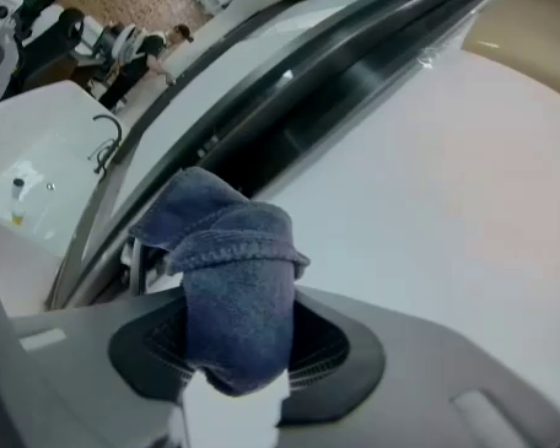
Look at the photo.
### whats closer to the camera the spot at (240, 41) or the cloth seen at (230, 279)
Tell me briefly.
The cloth seen at (230, 279) is nearer the lens.

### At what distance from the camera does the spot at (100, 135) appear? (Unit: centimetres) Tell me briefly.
About 98.1 centimeters from the camera.

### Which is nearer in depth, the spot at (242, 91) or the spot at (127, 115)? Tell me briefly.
I'd say the spot at (242, 91).

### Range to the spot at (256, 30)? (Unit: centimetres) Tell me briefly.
108.1 centimeters or so.

